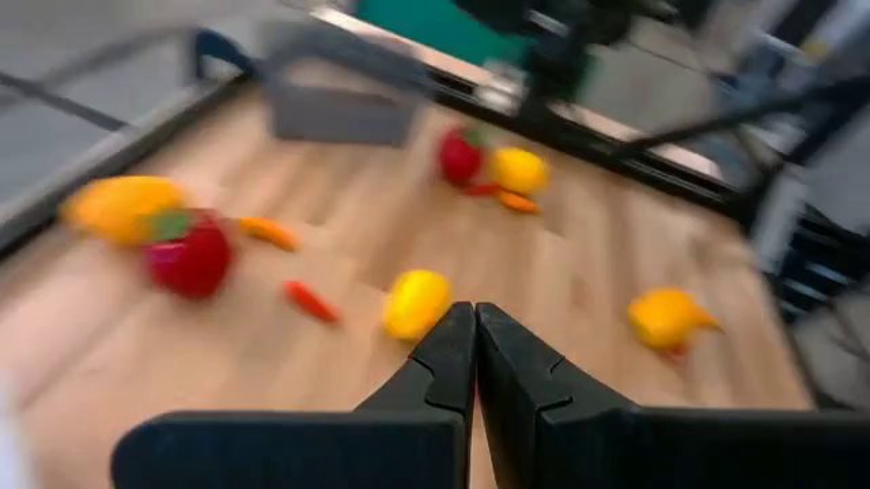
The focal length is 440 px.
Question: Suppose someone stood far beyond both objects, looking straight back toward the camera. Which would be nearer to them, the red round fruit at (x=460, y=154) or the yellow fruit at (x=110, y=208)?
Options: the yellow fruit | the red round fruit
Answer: the red round fruit

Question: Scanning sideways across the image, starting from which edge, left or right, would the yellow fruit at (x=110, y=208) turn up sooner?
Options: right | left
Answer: left

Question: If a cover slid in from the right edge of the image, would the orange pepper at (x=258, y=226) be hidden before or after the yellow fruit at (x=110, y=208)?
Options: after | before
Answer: before

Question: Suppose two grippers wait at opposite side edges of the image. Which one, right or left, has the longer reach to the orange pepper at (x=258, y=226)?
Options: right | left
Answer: right

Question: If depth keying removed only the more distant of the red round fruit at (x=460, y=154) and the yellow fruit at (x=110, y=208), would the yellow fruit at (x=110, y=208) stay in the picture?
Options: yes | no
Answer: yes

